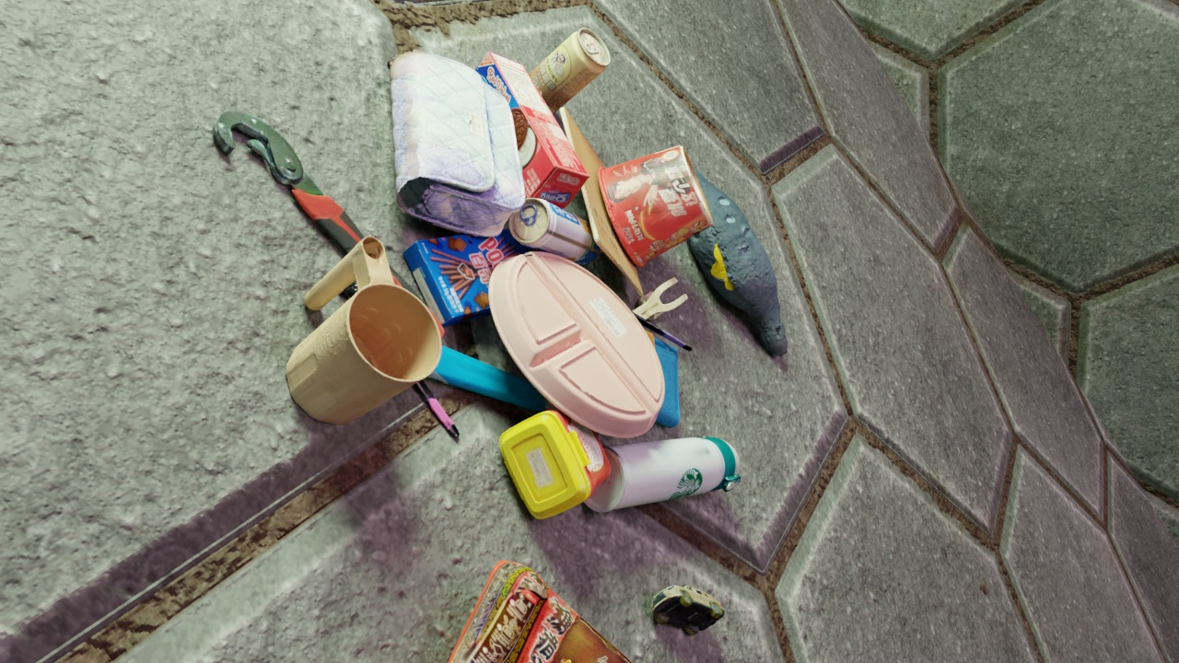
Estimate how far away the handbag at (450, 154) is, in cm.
87.8
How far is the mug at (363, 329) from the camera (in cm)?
68.0
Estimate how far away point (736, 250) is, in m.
1.181
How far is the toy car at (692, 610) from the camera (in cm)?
87.0
